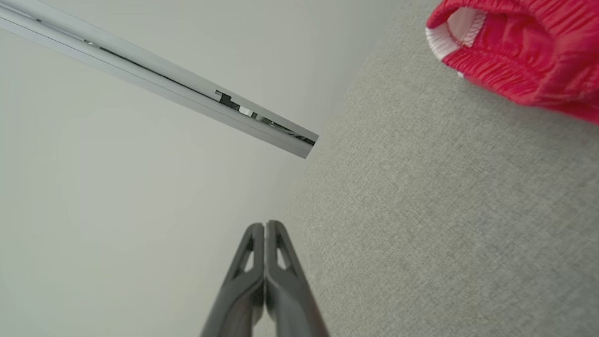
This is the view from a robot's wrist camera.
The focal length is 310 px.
1. Identify the one closer to the camera: the surface at x=565, y=235 or the surface at x=51, y=259. Reply in plain English.
The surface at x=565, y=235 and the surface at x=51, y=259 differ in depth, and the closer of them is the surface at x=565, y=235.
2. What's the distance between the surface at x=565, y=235 and the surface at x=260, y=212? A rough figure will do. Reply in plain English.
As the crow flies, the surface at x=565, y=235 to the surface at x=260, y=212 is 692mm.
3. What is the distance between the camera and the surface at x=344, y=187? A rough figure will do. Reply in plain English.
The z-distance from the camera to the surface at x=344, y=187 is 292mm.
4. Find out if the surface at x=145, y=246 is farther than 2000mm from the camera
no
